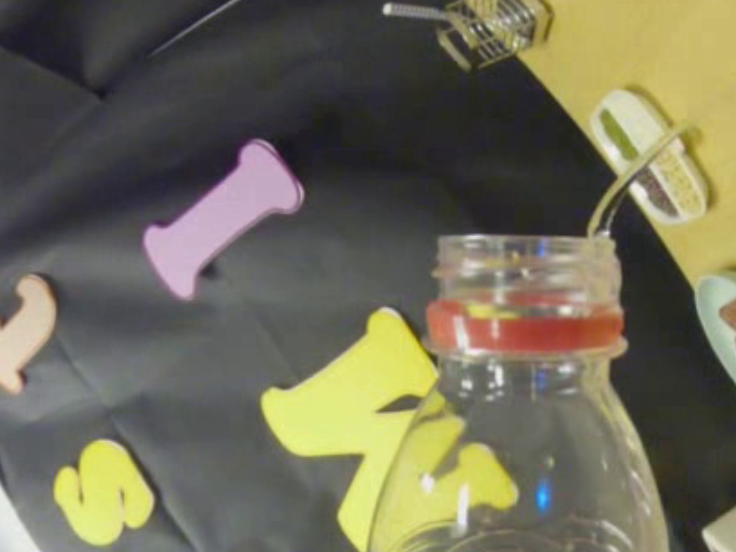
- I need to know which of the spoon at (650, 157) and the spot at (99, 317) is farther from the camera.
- I think the spot at (99, 317).
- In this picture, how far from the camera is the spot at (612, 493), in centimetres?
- Depth: 8.1 centimetres.
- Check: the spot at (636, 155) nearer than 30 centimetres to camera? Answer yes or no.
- no
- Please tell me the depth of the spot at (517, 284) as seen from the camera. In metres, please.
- Estimated at 0.088 metres.
